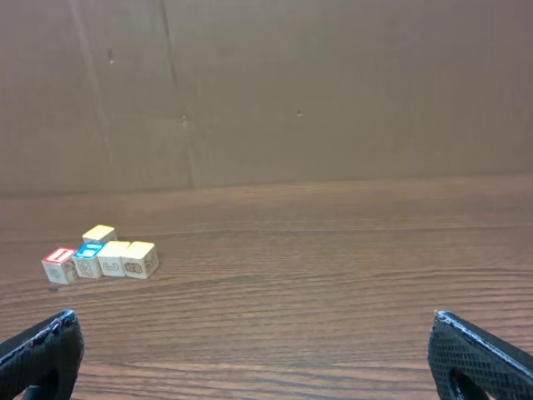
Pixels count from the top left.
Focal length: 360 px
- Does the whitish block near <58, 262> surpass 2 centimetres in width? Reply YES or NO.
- YES
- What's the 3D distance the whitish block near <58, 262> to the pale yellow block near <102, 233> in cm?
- 6.6 centimetres
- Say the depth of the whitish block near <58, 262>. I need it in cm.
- 41.3 centimetres
